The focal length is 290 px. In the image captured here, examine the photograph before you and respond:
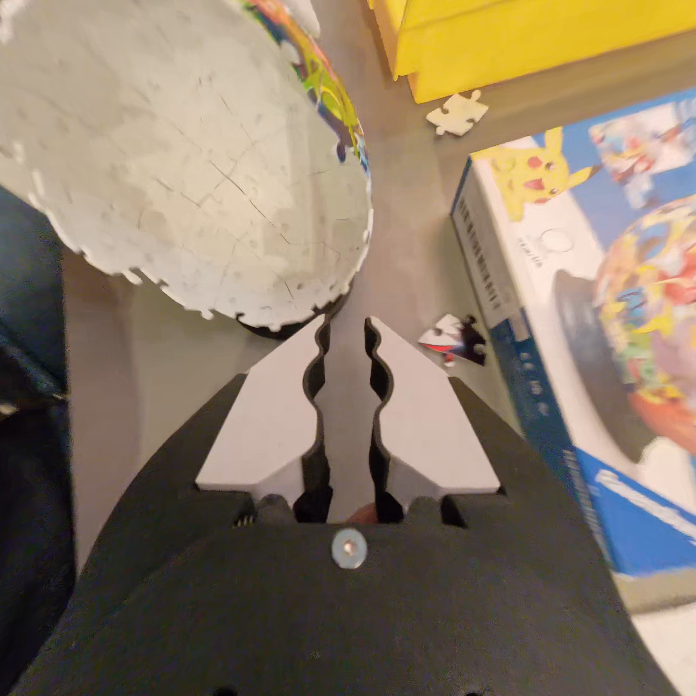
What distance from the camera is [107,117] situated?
12.2cm

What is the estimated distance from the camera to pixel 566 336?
126 millimetres

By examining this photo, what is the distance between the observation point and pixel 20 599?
0.161m

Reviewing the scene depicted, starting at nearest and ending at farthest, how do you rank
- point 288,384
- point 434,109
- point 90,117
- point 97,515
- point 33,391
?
point 288,384 → point 90,117 → point 97,515 → point 434,109 → point 33,391

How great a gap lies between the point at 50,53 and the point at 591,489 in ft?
0.796

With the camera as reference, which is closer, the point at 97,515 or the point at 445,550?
the point at 445,550

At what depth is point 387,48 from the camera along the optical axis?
7.09 inches

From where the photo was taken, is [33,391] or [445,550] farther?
[33,391]

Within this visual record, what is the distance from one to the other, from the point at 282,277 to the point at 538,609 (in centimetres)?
18.3

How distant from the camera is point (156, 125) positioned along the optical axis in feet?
0.456

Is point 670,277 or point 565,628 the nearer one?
point 565,628

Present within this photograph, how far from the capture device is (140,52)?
0.114 m

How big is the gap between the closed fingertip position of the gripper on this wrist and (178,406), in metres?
0.128

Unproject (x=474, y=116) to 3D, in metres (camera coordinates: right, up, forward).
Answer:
(0.086, 0.157, 0.199)

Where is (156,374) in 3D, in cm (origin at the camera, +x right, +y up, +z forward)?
(-12.8, -1.8, 19.5)

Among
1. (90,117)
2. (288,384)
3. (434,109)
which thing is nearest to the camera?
(288,384)

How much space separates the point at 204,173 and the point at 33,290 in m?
0.210

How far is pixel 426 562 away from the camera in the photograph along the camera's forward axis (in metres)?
0.048

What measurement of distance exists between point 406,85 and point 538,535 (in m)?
0.274

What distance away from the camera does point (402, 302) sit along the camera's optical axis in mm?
185

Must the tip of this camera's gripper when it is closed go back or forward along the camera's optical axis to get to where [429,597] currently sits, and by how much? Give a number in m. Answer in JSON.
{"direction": "back", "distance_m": 0.108}

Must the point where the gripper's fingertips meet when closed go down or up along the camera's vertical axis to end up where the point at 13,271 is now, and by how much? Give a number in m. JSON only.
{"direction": "up", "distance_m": 0.049}

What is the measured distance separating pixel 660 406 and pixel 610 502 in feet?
0.141

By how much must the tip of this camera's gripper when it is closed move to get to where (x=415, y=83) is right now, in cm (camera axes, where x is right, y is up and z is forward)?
(4.4, 16.1, 4.1)

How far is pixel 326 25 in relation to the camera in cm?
22.7

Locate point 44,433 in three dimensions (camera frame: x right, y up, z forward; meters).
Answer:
(-0.220, -0.062, 0.212)

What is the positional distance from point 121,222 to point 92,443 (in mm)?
146
